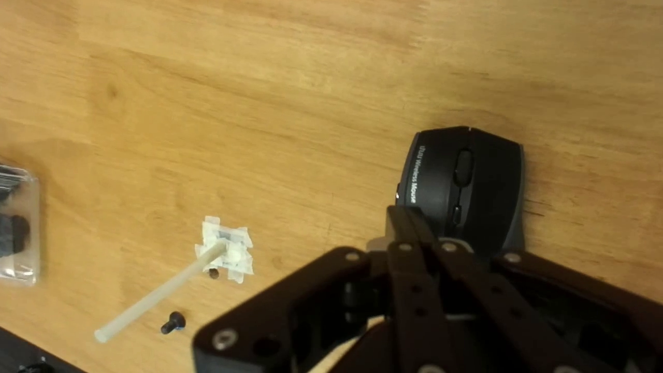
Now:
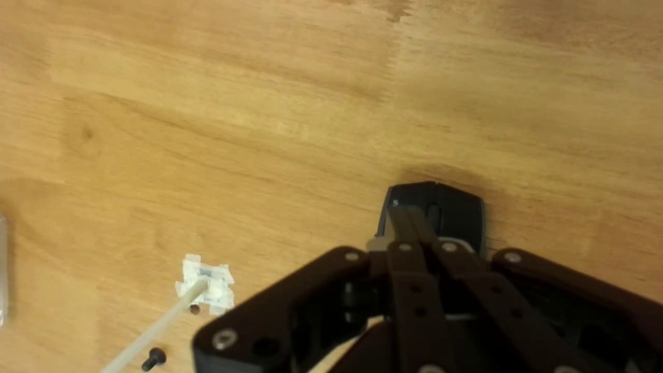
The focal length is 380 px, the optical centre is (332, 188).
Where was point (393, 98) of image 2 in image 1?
[425, 43]
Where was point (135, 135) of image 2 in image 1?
[158, 93]
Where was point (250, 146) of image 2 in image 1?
[271, 101]
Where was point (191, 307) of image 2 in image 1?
[210, 271]
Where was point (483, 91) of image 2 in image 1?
[527, 32]
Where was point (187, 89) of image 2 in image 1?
[208, 42]
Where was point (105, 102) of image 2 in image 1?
[129, 58]
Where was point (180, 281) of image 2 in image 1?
[199, 243]
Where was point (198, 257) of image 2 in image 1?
[217, 219]
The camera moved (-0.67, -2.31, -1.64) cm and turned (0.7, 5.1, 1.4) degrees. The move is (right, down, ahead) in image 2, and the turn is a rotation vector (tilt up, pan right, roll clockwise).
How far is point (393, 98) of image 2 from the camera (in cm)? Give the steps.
In image 1: (425, 43)
Lens distortion: small
Without the rotation = (425, 43) rotated by (-0.7, -5.1, -1.4) degrees = (386, 49)
Shift in y = 49 − 98 = -49 px
Pixels from centre = 49 − 188 = -139 px
Depth = (focal length × move down − pixels from centre × move ahead) ÷ shift = (380 × (-2.31) − (-139) × (-1.64)) ÷ (-49) = (-877.8 − 227.96) ÷ (-49) = -1105.76 ÷ (-49) = 22.6 cm
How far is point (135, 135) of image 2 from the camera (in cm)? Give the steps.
In image 1: (158, 93)
Lens distortion: small
Without the rotation = (158, 93) rotated by (-0.7, -5.1, -1.4) degrees = (113, 98)
Shift in y = 98 − 135 = -37 px
Pixels from centre = 98 − 188 = -90 px
Depth = (focal length × move down − pixels from centre × move ahead) ÷ shift = (380 × (-2.31) − (-90) × (-1.64)) ÷ (-37) = (-877.8 − 147.6) ÷ (-37) = -1025.4 ÷ (-37) = 27.7 cm
